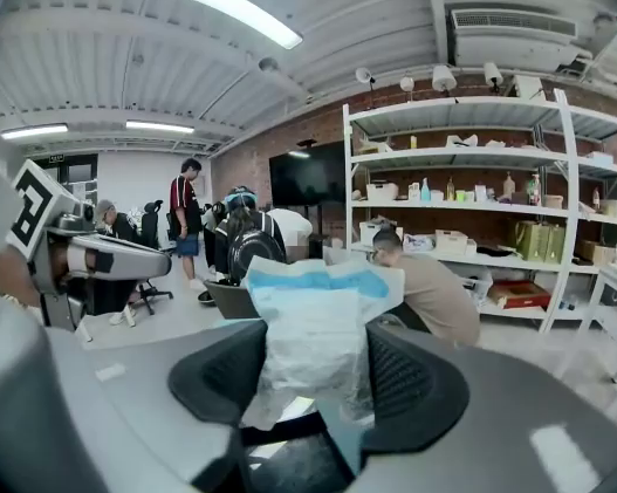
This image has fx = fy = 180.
**Question:** Need to know if pixel x=184, y=93 is further from the camera than pixel x=244, y=166.
**Answer:** no

**Question:** Tell me the distance from the camera to pixel x=464, y=122. I need it in meters. Tell me briefly.
**Answer:** Estimated at 1.13m.

**Question:** Less than 4.4m from the camera: is that where pixel x=326, y=218 is?
**Answer:** yes

**Question:** Range to pixel x=335, y=218? I need it in meters. Tell me briefly.
**Answer:** Maybe 2.45m.

**Question:** Straight-line distance, pixel x=326, y=218 to pixel x=182, y=151? I need it in meters. Tell me briefly.
**Answer:** Just about 4.12m.

**Question:** which is nearer, pixel x=182, y=151 or pixel x=426, y=220
Answer in a sentence.
**Answer:** Pixel x=426, y=220 is the nearer one.

**Question:** Pixel x=464, y=122 from pixel x=426, y=220, distance? I need it in meters. Tell me briefly.
**Answer:** Approximately 1.11m.

**Question:** What's the spatial distance between pixel x=244, y=166 and pixel x=184, y=93? I need it in meters. Tell me briefly.
**Answer:** Roughly 1.84m in a straight line.

